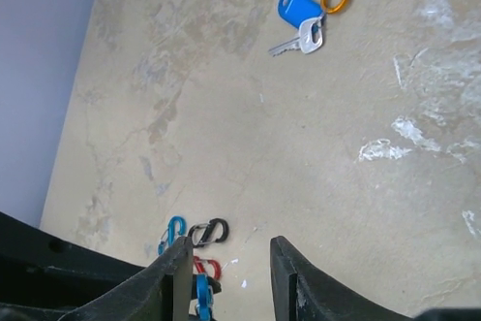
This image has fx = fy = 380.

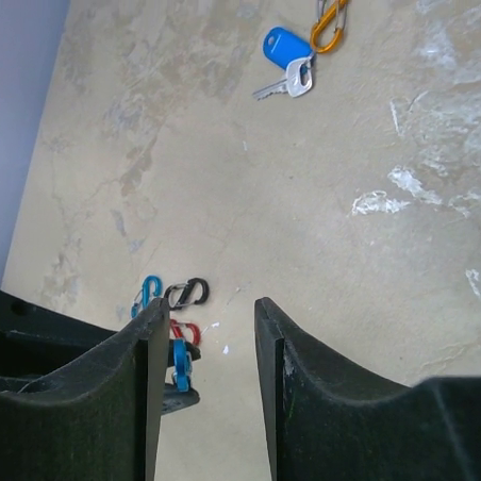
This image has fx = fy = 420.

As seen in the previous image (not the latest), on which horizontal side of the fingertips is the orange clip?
right
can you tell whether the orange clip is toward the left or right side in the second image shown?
right
